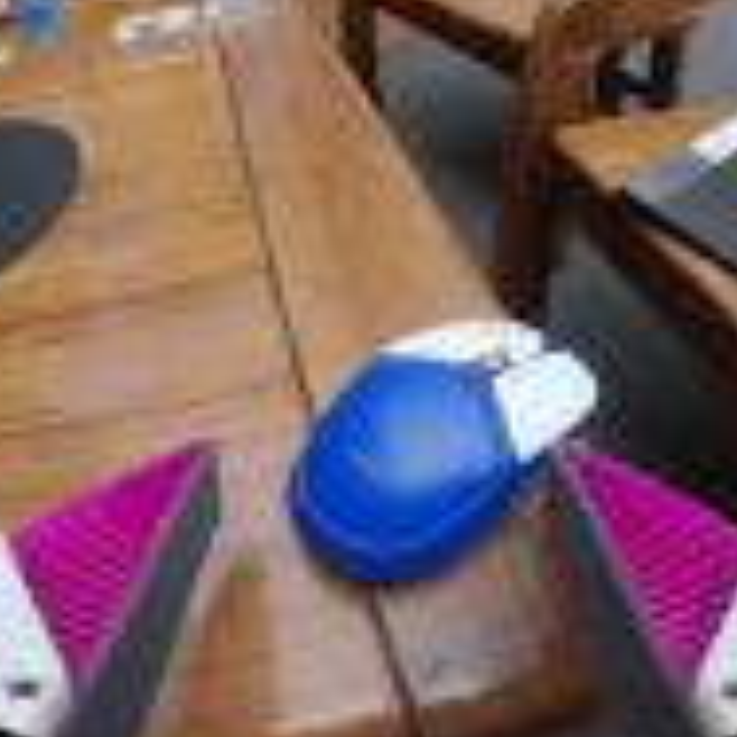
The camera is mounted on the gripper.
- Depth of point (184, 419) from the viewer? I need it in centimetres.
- around 25.0 cm
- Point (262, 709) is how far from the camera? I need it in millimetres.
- around 178 mm
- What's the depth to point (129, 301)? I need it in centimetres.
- around 29.6 cm
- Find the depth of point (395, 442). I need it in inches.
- around 7.6 in
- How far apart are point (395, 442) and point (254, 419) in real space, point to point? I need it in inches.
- around 3.0 in
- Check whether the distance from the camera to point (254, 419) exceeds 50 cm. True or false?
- false
